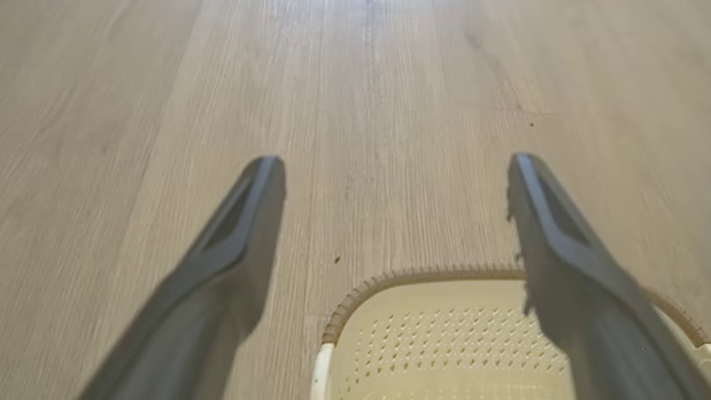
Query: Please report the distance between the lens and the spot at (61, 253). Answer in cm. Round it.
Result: 60 cm
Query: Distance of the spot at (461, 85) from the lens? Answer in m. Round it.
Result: 0.81 m
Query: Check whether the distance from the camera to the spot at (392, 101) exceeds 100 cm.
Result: No
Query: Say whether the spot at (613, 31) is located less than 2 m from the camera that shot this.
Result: Yes
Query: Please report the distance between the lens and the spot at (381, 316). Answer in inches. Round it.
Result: 18 in
